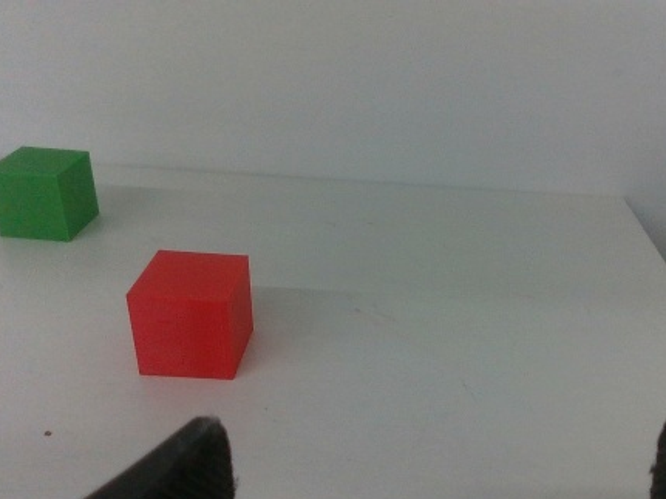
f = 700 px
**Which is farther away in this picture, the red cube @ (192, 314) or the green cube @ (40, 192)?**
The green cube

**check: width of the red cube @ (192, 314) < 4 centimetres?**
No

